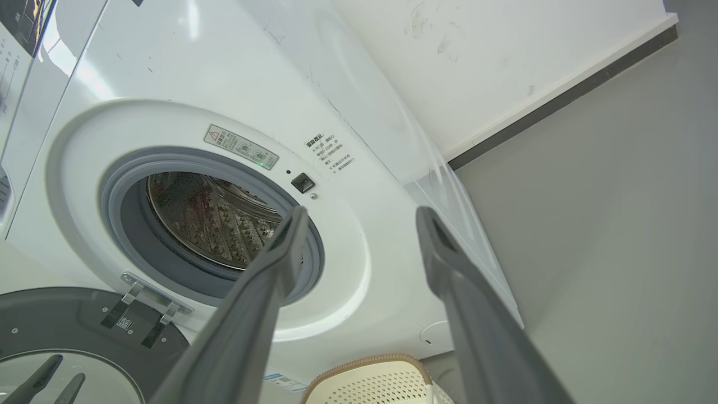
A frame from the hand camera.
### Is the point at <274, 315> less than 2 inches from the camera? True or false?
False.

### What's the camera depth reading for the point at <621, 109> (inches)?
26.3 inches.

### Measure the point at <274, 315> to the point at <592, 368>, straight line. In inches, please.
21.9 inches.

